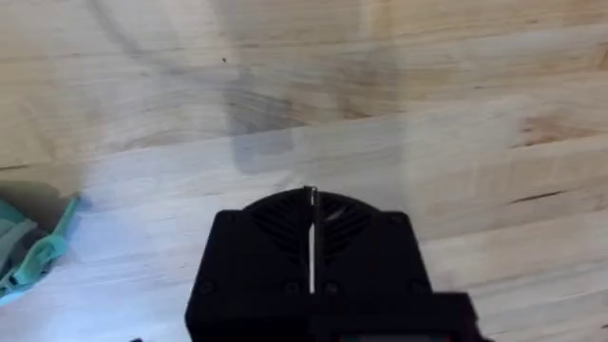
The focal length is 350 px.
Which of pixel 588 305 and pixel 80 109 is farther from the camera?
pixel 588 305

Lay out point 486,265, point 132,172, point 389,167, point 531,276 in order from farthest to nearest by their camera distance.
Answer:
point 531,276
point 486,265
point 389,167
point 132,172

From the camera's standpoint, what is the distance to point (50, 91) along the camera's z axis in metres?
0.20

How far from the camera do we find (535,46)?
0.752 feet

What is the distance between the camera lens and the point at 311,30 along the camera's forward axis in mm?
203

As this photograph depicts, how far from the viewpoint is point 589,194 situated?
1.049ft

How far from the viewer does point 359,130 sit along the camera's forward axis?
0.24m

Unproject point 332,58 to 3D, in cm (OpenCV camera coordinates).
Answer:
(1.5, -6.6, 21.3)

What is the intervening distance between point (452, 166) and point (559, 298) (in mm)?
281

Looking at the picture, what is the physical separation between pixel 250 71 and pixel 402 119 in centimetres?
10.9

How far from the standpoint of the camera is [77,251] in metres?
0.26

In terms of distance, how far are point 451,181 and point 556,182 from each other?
10.2 cm

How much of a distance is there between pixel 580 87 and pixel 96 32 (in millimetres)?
319

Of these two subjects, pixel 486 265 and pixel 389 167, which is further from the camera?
pixel 486 265

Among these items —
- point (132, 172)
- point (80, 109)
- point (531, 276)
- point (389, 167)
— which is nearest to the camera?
point (80, 109)

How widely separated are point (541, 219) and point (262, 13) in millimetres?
313

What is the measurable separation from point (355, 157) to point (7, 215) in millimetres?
231

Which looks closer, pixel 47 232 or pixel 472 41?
pixel 472 41

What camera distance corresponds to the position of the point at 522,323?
431mm

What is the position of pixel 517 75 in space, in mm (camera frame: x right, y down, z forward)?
(144, -62, 239)

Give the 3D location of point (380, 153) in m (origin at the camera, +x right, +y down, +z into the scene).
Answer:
(0.053, -0.009, 0.257)

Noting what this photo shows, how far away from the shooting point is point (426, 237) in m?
0.32

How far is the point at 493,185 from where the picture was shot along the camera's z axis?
11.57 inches
